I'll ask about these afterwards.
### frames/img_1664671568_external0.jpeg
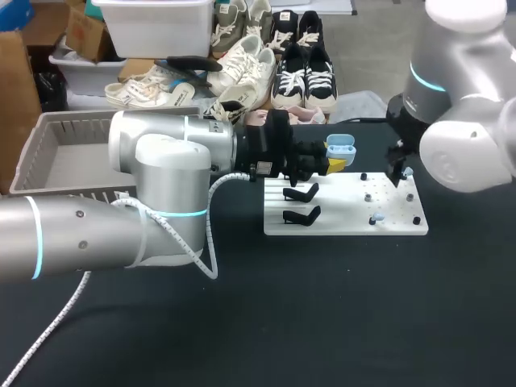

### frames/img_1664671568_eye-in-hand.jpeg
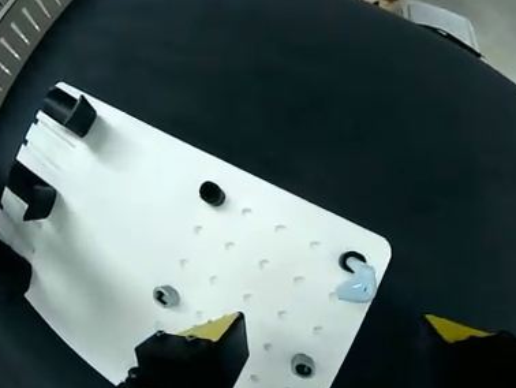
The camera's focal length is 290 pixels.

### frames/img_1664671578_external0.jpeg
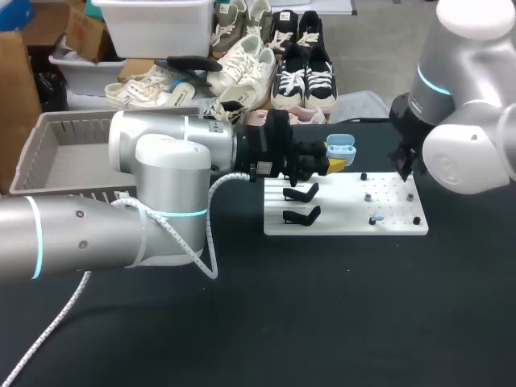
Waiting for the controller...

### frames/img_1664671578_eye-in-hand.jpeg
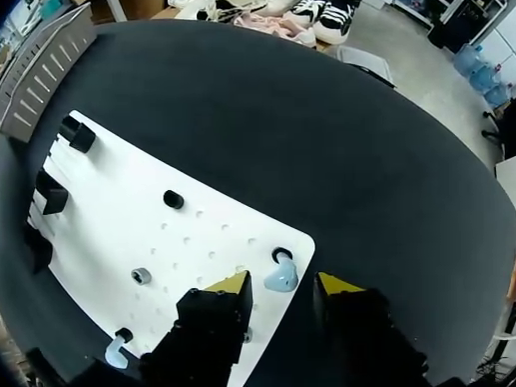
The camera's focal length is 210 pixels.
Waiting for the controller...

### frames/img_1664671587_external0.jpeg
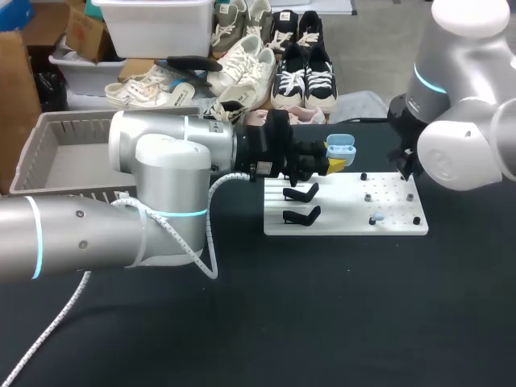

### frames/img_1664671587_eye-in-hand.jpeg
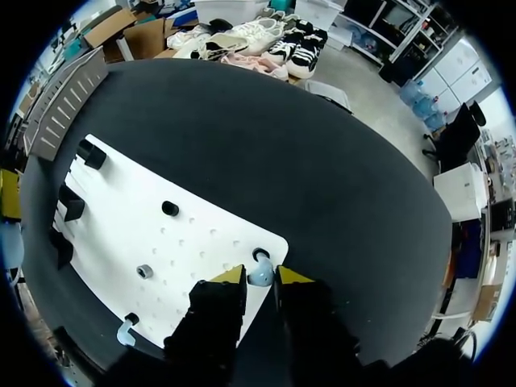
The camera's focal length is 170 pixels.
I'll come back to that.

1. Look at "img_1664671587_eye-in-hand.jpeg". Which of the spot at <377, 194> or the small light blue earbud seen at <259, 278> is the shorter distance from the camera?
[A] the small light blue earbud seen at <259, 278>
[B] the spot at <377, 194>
[A] the small light blue earbud seen at <259, 278>
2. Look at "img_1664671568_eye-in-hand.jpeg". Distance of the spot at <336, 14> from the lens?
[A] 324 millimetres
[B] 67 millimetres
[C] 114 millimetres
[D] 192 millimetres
[D] 192 millimetres
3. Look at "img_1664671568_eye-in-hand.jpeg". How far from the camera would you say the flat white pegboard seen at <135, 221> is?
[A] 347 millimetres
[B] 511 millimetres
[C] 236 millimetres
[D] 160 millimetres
[D] 160 millimetres
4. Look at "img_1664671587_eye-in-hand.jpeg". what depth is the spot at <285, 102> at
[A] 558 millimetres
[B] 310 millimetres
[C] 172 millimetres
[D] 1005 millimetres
[C] 172 millimetres
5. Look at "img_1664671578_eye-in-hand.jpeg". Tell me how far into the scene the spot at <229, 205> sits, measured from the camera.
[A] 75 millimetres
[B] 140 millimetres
[B] 140 millimetres
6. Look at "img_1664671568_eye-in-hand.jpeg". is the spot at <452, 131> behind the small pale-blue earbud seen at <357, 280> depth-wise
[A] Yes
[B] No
[A] Yes
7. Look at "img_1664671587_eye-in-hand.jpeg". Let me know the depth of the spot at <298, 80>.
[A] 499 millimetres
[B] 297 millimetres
[A] 499 millimetres
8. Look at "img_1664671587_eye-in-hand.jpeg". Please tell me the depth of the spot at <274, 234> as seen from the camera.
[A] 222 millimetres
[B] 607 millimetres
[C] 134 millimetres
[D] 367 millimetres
[C] 134 millimetres
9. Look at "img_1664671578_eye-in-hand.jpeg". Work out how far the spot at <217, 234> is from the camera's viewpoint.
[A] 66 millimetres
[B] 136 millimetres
[B] 136 millimetres
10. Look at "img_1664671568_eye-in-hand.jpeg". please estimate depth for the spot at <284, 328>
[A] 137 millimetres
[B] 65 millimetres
[A] 137 millimetres
